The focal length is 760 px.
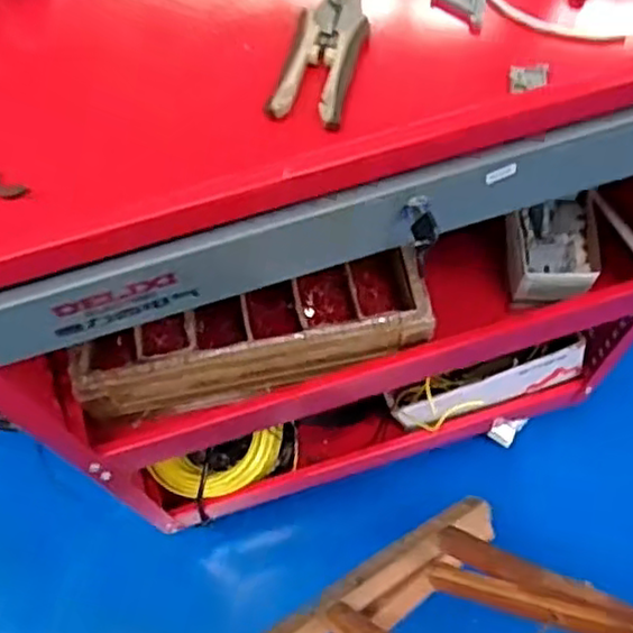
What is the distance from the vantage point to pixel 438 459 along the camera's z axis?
1.227m

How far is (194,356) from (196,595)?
574mm

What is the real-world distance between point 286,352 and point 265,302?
7.2cm

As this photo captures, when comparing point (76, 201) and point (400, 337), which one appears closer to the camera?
point (76, 201)

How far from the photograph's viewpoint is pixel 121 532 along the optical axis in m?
1.272

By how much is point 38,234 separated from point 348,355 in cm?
41.5

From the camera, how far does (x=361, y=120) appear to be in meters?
0.532

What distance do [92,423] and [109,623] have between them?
1.695 ft

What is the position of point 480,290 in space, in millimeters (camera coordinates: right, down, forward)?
(193, -31, 897)

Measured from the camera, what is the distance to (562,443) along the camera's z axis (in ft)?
4.155

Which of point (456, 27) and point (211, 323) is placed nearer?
point (456, 27)

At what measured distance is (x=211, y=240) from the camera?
525 millimetres

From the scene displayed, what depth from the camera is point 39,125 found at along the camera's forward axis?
0.537 metres

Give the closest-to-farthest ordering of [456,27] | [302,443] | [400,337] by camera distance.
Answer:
[456,27] → [400,337] → [302,443]

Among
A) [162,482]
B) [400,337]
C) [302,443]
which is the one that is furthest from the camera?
[302,443]

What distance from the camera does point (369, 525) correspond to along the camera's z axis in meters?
1.216

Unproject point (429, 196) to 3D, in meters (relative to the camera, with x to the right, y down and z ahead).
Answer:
(0.079, -0.084, 0.541)

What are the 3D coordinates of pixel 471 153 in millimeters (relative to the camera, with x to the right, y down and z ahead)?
(106, -111, 524)

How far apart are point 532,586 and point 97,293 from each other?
474 millimetres

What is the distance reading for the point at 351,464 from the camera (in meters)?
1.200

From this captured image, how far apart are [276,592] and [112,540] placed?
0.961 ft

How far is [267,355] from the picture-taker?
2.682 ft

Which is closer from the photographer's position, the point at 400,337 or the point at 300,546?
the point at 400,337
